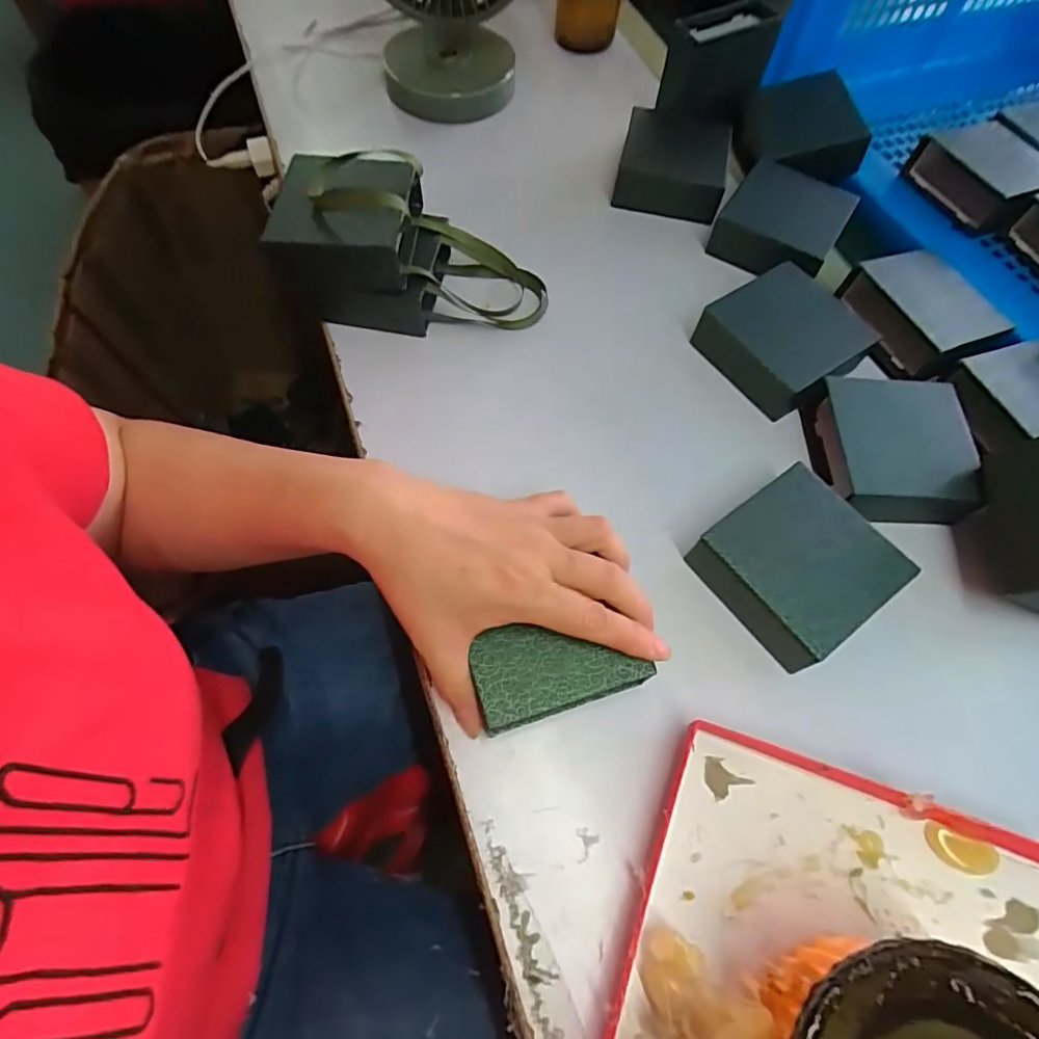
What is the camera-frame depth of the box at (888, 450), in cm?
39.3
